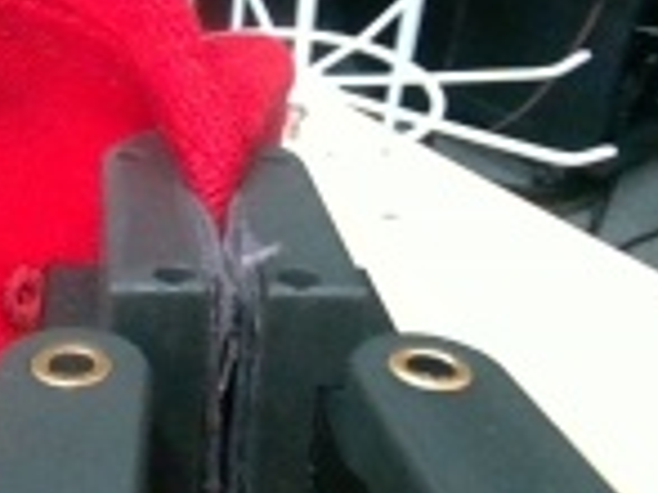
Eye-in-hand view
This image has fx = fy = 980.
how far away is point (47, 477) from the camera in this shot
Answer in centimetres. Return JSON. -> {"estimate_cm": 5.9}
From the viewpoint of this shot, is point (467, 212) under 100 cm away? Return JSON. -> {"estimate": true}
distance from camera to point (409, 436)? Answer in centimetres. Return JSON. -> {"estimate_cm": 6.9}
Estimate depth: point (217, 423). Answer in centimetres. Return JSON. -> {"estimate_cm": 8.6}
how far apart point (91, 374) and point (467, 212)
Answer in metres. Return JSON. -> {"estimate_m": 0.637}
